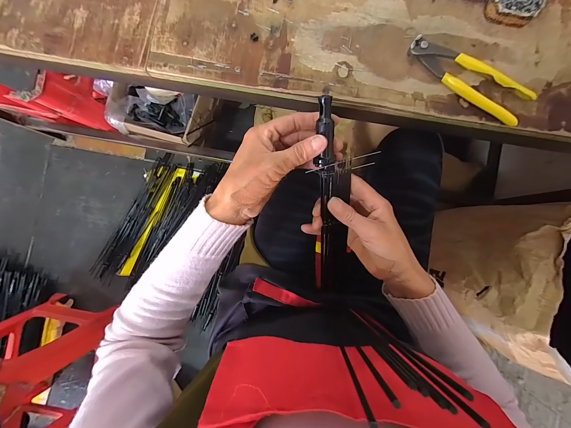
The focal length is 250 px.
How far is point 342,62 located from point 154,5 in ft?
0.926

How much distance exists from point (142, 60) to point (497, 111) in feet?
1.582

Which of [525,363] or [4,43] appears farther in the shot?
[525,363]

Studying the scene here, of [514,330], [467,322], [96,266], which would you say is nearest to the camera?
[514,330]

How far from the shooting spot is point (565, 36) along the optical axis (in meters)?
0.324

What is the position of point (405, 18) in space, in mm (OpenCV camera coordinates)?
(163, -266, 341)

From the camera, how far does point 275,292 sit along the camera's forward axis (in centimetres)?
41.8

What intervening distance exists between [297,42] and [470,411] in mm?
440

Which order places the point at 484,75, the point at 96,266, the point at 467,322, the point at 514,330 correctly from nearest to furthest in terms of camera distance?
the point at 484,75 < the point at 514,330 < the point at 467,322 < the point at 96,266

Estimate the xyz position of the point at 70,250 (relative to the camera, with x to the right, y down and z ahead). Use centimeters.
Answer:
(-95.0, 16.1, 110.7)

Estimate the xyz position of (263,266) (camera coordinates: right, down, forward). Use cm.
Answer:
(-3.9, 9.1, 43.4)

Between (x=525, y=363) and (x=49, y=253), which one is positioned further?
(x=49, y=253)

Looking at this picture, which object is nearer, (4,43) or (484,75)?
(484,75)

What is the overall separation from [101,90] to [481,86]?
1212 mm

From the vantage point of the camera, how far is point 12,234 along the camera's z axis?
3.608 feet

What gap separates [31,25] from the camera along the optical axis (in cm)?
36.6

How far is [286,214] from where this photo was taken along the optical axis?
1.429 ft

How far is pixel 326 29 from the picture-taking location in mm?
348

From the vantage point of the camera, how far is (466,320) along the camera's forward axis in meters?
0.550

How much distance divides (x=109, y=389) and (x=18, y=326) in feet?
3.739

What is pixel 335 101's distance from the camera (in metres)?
0.347

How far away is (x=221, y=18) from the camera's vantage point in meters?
0.356

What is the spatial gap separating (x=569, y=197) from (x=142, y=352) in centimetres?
93.8
